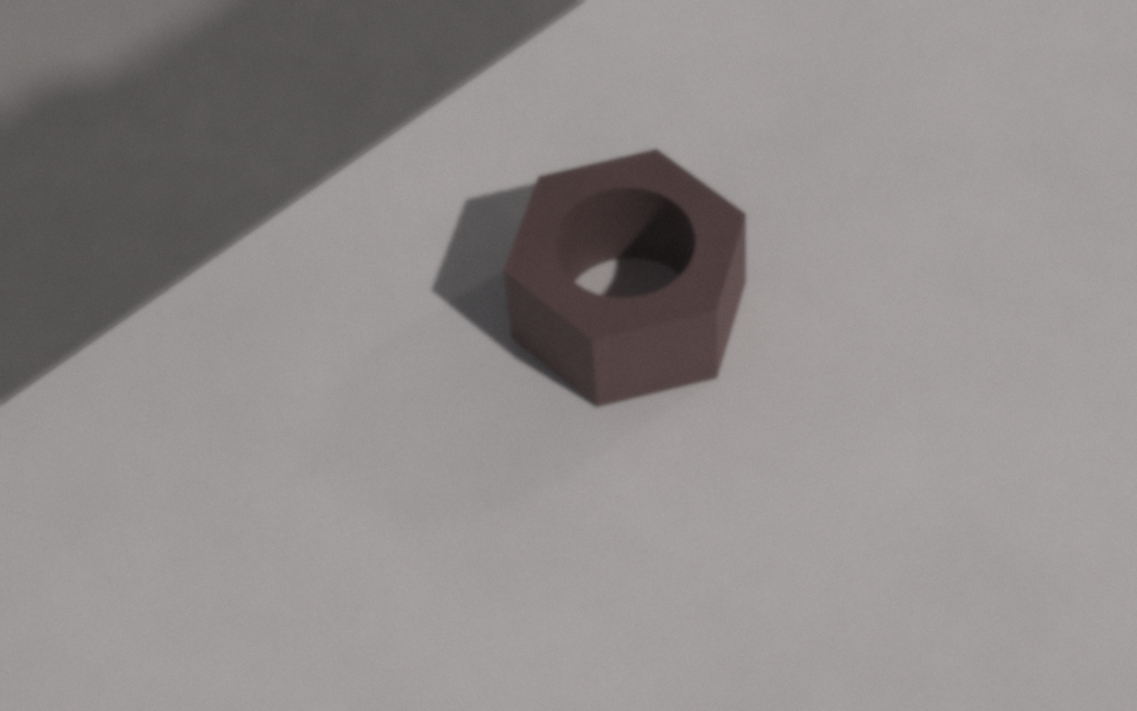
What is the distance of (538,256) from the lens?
463 millimetres

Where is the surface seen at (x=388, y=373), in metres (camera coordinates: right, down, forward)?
(-0.033, 0.003, 0.475)

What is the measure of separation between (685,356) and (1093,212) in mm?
86

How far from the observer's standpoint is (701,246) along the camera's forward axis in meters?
0.462

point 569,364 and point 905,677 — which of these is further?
point 569,364

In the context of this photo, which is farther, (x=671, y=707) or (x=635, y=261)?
(x=635, y=261)

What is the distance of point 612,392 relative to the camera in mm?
465

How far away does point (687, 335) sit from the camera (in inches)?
18.02

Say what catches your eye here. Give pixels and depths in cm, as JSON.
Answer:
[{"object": "nut", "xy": [619, 227], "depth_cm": 48.0}]

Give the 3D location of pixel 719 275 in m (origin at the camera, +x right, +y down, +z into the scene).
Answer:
(0.026, -0.014, 0.458)

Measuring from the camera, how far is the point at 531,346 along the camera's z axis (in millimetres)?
473

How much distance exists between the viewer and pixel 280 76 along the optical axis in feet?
5.232

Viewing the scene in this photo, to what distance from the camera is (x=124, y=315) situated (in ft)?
4.897

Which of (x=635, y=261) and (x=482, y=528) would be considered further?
(x=635, y=261)

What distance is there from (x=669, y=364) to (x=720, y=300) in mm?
15

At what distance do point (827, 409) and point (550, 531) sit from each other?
0.179 feet

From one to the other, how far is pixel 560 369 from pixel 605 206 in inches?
1.21

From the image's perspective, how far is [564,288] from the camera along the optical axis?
0.459 m
